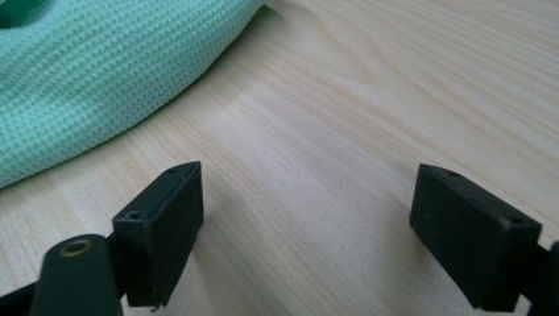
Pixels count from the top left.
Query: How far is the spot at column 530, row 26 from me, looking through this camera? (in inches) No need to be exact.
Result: 6 in.
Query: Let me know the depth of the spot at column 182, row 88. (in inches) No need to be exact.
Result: 5 in.
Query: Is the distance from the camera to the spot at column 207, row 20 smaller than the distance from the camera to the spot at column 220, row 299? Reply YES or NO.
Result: NO.
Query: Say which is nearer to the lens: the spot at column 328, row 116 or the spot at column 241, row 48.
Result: The spot at column 328, row 116.
